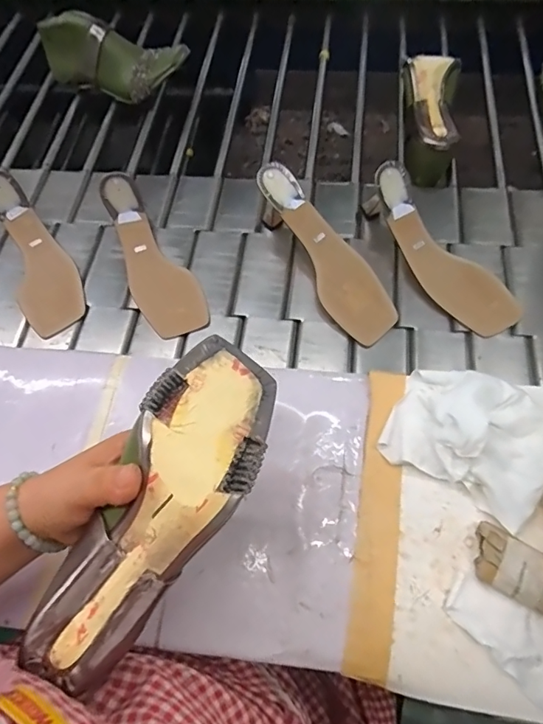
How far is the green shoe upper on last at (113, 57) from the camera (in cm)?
72.0
